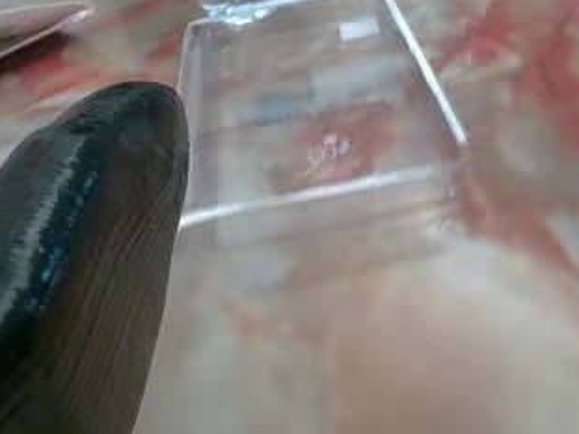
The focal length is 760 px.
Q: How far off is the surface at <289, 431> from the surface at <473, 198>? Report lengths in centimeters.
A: About 9.4 centimeters, straight-line.
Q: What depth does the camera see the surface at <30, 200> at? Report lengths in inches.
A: The surface at <30, 200> sits about 2.6 inches away.
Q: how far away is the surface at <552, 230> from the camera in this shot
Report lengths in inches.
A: It's roughly 8.1 inches from the lens.
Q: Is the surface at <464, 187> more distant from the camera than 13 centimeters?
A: Yes.
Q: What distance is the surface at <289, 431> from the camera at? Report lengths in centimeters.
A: Maybe 17.3 centimeters.
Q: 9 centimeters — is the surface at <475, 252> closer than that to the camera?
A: No.
